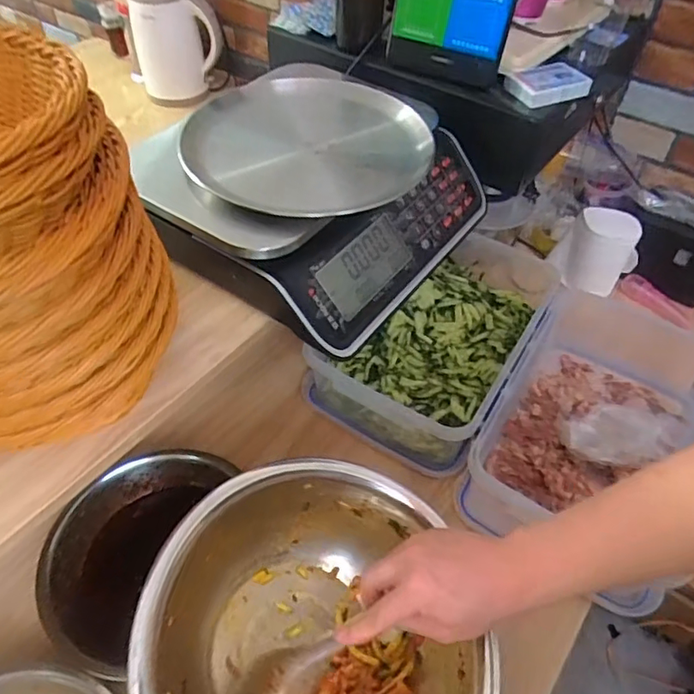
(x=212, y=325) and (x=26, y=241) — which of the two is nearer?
(x=26, y=241)

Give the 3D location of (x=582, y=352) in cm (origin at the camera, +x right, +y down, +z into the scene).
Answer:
(35.1, 0.8, 82.3)

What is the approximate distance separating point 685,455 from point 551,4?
607mm

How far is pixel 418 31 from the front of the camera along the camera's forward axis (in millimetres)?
640

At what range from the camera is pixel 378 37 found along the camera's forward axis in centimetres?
69.9

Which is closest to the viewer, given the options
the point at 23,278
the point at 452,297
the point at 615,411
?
the point at 23,278

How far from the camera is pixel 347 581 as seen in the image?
0.554 m

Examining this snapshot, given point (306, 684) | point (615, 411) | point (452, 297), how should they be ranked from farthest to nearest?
point (452, 297) → point (615, 411) → point (306, 684)

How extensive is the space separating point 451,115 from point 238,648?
63.2 cm

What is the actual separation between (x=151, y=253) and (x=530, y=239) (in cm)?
77.6

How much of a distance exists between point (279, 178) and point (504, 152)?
34.5 centimetres

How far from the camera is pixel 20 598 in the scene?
2.002 ft

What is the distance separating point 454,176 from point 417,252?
4.79 inches

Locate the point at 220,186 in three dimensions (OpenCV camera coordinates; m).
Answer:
(-0.117, -0.149, 0.510)

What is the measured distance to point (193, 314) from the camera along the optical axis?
21.50 inches

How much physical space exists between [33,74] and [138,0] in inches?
38.35

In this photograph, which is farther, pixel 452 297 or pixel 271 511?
pixel 452 297

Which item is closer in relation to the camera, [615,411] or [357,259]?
[357,259]

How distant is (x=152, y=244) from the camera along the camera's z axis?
0.406 m

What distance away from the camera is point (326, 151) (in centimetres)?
56.9

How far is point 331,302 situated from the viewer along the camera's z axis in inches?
20.32

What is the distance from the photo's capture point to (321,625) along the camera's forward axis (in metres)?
0.526

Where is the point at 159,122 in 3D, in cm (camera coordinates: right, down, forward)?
(-43.4, -52.0, 127.9)
